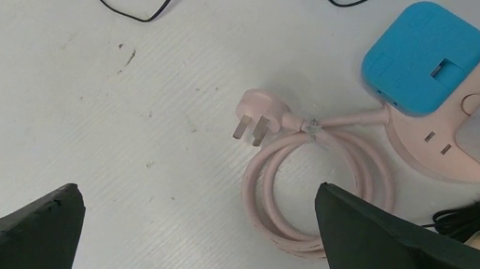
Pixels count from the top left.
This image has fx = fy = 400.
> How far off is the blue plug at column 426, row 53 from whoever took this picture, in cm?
25.4 cm.
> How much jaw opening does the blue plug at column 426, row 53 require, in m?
0.066 m.
